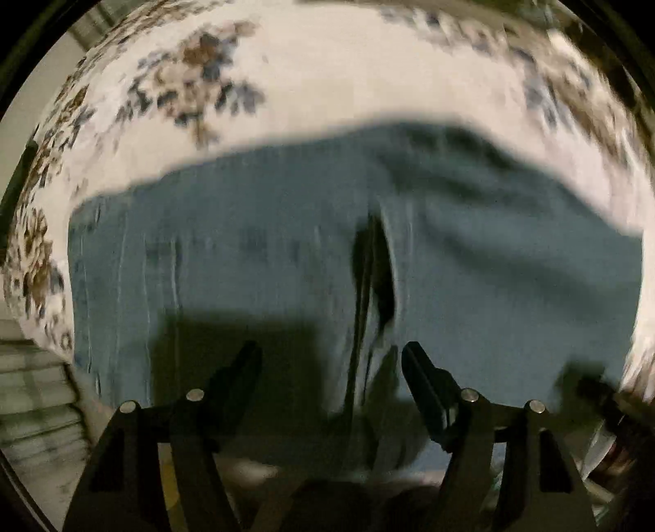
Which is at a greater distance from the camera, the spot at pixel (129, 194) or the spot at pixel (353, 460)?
The spot at pixel (129, 194).
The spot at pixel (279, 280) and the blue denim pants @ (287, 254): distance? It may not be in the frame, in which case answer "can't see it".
Roughly 1.6 centimetres.
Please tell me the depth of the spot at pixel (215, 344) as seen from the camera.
Roughly 13.9 centimetres.
